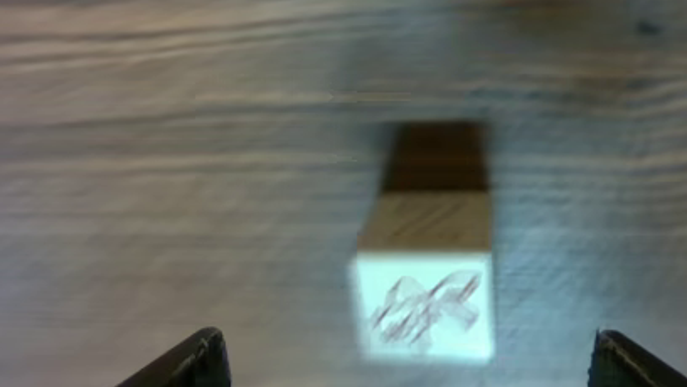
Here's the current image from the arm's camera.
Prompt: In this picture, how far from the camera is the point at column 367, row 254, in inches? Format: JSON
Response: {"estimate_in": 4.7}

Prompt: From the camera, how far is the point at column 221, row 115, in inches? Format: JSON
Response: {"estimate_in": 5.9}

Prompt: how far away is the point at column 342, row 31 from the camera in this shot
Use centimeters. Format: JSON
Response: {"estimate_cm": 13.1}

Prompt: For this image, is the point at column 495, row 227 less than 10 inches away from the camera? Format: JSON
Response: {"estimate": true}

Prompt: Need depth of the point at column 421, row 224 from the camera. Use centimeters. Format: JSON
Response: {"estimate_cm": 13.2}

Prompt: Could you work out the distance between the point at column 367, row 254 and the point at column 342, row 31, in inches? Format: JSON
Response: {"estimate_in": 2.1}

